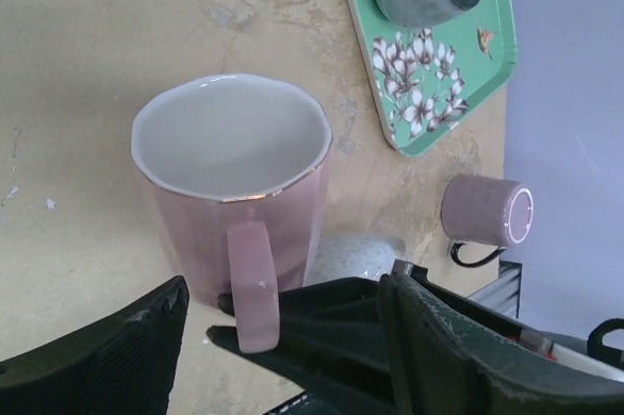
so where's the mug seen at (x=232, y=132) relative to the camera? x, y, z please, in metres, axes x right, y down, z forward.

(-0.036, -0.032, 0.198)

